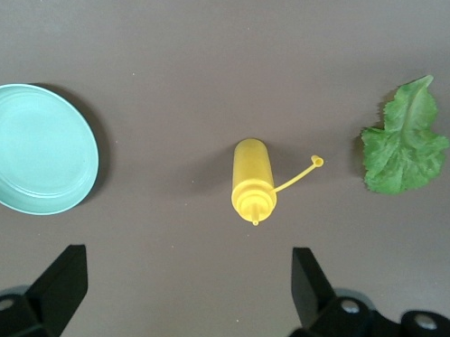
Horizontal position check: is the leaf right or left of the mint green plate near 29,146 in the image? right
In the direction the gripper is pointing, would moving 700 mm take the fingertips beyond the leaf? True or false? true
